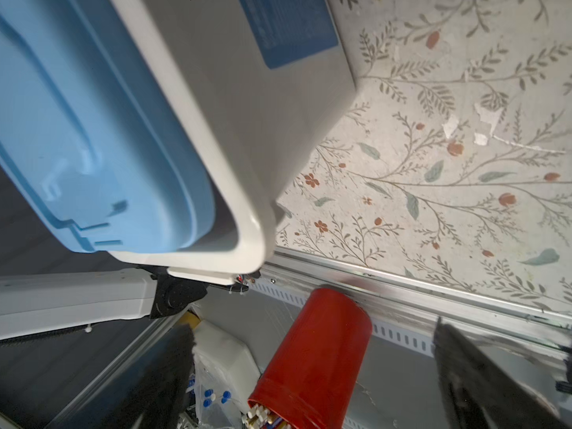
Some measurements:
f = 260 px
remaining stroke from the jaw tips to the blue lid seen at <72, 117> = 3.5 centimetres
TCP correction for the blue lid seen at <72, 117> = 8.5 centimetres to the left, then 6.6 centimetres up
